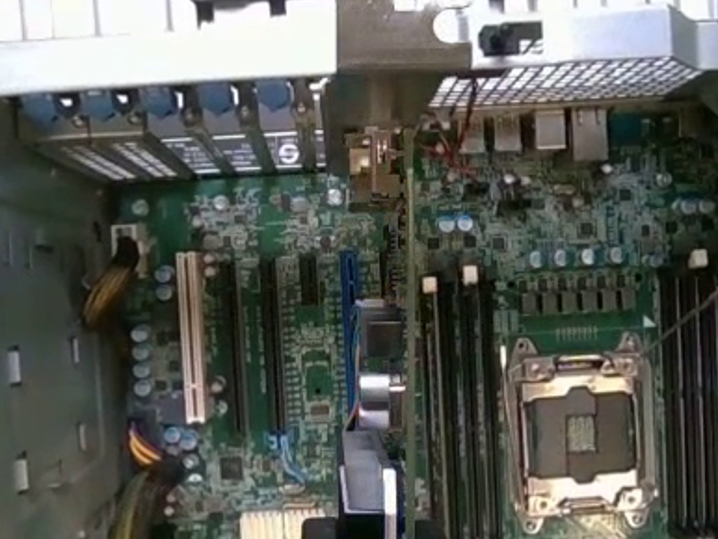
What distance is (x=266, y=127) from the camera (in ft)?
0.909

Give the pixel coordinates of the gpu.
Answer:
(371, 465)

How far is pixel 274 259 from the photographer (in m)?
0.374

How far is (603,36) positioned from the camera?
0.234m

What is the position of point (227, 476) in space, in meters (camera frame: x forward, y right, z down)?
(0.371, -0.068, 0.107)

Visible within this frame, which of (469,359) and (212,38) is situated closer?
(212,38)

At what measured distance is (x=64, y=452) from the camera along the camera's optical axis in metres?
0.293

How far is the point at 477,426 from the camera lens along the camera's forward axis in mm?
377

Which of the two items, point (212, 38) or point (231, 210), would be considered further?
point (231, 210)

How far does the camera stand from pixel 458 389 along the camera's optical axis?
37.7 cm

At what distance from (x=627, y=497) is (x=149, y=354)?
257mm

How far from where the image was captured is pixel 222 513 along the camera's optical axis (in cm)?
37.0

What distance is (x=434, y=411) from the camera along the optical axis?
367 millimetres

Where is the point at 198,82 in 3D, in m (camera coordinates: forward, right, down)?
(0.229, -0.050, -0.058)

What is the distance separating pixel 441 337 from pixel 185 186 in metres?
0.151

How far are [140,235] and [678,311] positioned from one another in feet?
0.906

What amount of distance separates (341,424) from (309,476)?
0.032m
